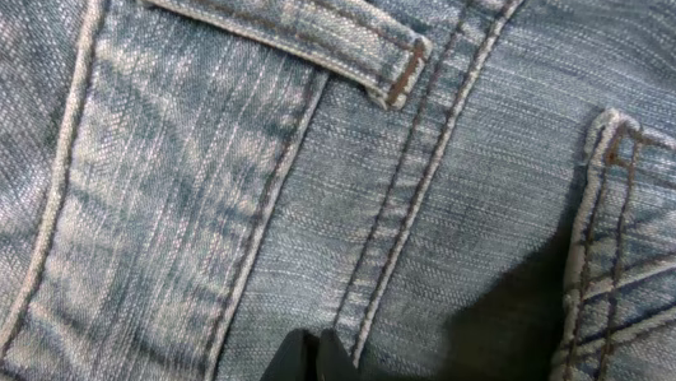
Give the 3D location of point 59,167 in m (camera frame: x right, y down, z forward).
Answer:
(-0.063, -0.005, 0.090)

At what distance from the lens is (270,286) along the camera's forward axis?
0.339ft

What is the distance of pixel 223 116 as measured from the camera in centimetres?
9.6

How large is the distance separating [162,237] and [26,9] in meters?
0.058

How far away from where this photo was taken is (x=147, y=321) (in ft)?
0.314

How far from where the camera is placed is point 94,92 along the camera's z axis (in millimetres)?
91

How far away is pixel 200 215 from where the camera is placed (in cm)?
9.8

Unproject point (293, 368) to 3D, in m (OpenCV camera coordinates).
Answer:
(-0.008, 0.032, 0.072)

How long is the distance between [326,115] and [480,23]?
47 mm

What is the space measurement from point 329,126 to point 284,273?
3.8cm

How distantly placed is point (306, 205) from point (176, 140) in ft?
0.113

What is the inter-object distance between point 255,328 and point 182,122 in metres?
0.053

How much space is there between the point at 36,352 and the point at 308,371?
64 mm

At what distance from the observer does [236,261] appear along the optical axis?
0.100 metres

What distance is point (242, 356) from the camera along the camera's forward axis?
0.102 metres

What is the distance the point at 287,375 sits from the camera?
7.0 centimetres

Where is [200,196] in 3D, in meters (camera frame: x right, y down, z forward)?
(-0.033, 0.002, 0.097)

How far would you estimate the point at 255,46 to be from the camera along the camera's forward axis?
3.81 inches
